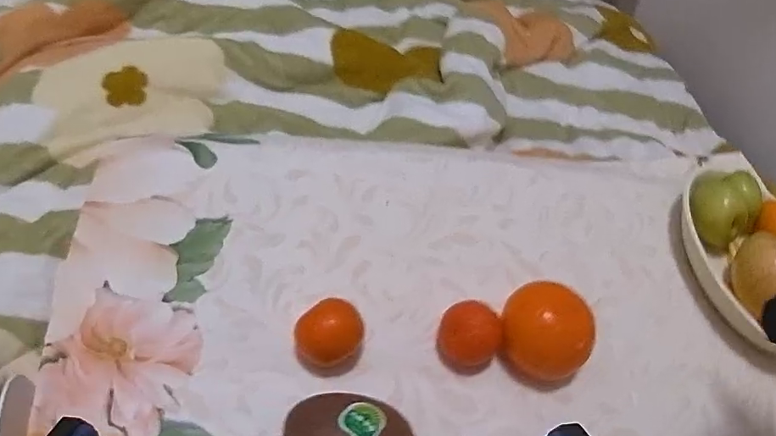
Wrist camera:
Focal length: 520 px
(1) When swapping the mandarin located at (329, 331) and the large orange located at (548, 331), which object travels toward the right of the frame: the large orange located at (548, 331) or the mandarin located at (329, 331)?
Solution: the mandarin
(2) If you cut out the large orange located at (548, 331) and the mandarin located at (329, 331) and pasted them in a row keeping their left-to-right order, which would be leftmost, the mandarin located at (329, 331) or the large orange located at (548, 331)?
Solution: the mandarin
